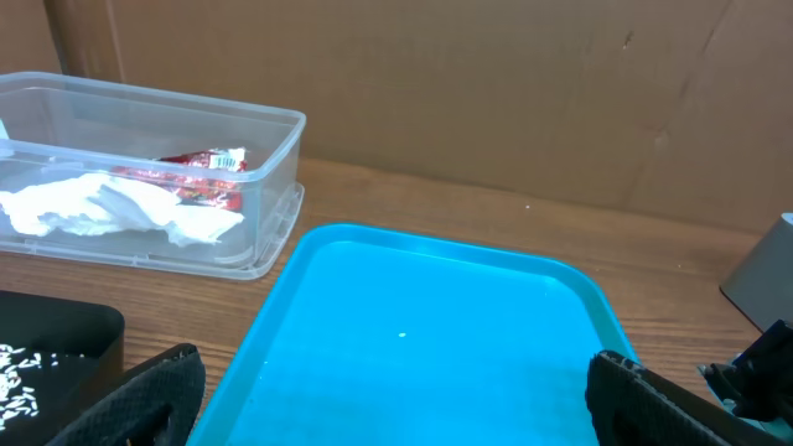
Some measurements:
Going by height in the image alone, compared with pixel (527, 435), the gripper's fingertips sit higher.
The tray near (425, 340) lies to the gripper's right.
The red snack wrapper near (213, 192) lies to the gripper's left.
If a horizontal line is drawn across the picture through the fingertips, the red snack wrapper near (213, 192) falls above it.
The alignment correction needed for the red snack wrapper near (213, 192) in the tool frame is 14.7 centimeters to the left and 4.6 centimeters down.
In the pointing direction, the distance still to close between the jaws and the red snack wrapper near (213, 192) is 22.8 centimeters.
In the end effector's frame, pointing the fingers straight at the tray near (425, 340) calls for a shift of 2.2 centimeters to the right and 15.6 centimeters down.
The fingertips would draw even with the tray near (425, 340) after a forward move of 18.1 centimeters.
